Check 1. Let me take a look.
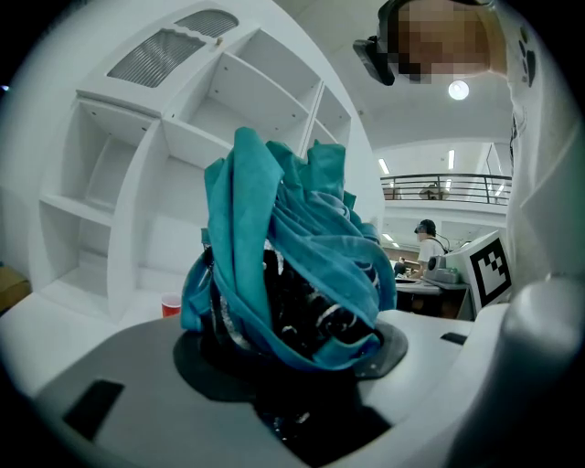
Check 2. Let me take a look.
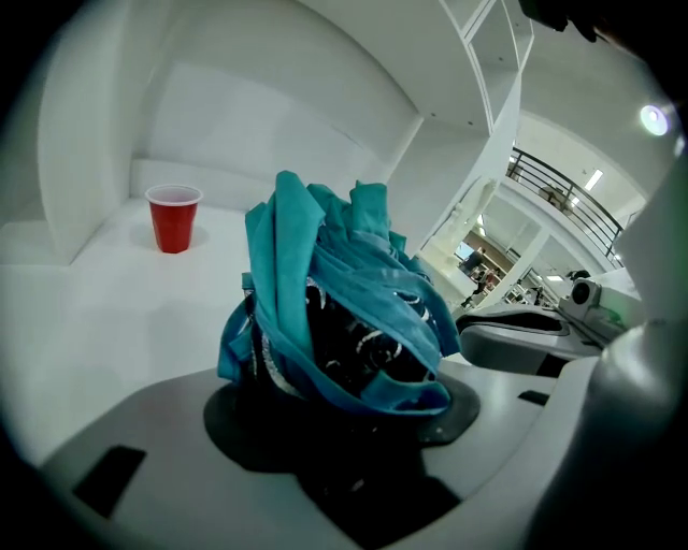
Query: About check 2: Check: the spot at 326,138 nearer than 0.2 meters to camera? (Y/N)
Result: N
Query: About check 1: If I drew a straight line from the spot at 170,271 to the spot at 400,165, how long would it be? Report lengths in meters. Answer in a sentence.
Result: The straight-line distance between the spot at 170,271 and the spot at 400,165 is 4.9 meters.
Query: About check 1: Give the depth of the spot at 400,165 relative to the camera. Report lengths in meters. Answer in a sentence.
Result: Along the camera's viewing axis, the spot at 400,165 is 3.1 meters out.
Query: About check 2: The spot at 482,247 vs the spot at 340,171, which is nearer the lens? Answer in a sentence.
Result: From the camera's viewpoint, the closer of the spot at 482,247 and the spot at 340,171 is the spot at 340,171.
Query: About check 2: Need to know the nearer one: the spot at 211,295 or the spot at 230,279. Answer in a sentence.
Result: Comparing the spot at 211,295 with the spot at 230,279, the nearer to the camera is the spot at 211,295.
